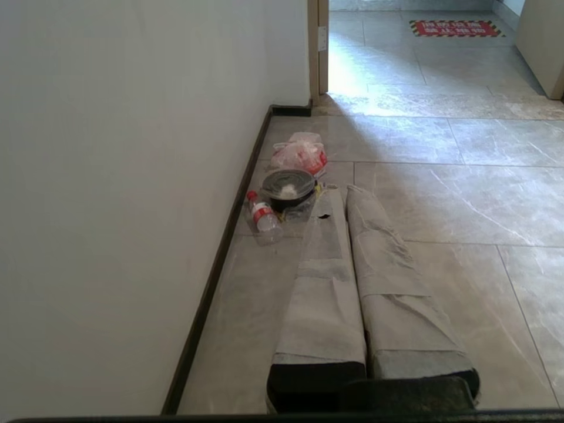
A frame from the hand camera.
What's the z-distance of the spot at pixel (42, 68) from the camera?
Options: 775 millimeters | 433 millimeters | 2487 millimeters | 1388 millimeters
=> 433 millimeters
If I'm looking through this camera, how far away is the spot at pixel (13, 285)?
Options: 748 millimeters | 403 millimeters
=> 403 millimeters
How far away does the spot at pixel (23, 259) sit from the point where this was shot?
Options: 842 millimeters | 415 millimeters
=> 415 millimeters
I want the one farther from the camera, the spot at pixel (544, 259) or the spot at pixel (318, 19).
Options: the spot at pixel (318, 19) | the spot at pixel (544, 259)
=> the spot at pixel (318, 19)
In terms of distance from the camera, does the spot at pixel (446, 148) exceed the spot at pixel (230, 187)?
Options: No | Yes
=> Yes
